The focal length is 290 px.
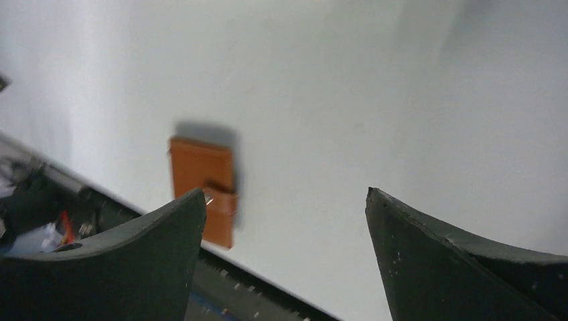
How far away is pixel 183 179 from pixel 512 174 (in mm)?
274

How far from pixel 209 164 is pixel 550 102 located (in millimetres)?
253

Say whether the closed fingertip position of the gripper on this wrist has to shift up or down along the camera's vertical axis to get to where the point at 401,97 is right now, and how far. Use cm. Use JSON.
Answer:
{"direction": "up", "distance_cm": 6.2}

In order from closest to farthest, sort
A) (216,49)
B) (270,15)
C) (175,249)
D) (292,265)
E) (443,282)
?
1. (443,282)
2. (175,249)
3. (270,15)
4. (216,49)
5. (292,265)

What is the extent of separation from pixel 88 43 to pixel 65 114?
0.367 feet

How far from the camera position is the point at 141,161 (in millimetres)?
334

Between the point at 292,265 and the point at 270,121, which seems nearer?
the point at 270,121

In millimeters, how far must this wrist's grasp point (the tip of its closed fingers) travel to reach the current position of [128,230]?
77

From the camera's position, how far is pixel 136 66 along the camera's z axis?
0.298 m

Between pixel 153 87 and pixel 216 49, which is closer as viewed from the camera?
pixel 216 49

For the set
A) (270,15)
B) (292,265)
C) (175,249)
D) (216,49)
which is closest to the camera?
(175,249)

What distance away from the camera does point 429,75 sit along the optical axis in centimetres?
19.0

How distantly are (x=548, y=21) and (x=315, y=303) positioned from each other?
27.7 centimetres

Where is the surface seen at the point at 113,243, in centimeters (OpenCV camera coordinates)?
(-4.7, 2.2, 7.8)

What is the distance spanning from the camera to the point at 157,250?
93 millimetres

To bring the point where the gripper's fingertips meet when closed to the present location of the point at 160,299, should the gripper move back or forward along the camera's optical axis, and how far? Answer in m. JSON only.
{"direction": "back", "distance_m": 0.054}

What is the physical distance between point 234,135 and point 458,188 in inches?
7.40

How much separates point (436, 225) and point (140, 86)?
30.7cm

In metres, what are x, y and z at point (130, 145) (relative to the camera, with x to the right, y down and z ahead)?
(-0.181, -0.019, 0.334)

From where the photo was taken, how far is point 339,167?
234 millimetres

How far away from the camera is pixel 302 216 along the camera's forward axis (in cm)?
26.2

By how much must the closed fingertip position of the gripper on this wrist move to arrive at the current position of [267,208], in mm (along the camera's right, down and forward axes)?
(-17, 28, 126)

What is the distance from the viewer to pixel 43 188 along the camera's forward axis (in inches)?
16.11

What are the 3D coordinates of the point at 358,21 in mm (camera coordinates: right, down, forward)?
(50, -98, 200)

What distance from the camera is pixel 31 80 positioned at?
384mm

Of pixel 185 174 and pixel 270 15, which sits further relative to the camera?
pixel 185 174

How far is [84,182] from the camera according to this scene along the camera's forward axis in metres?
0.399
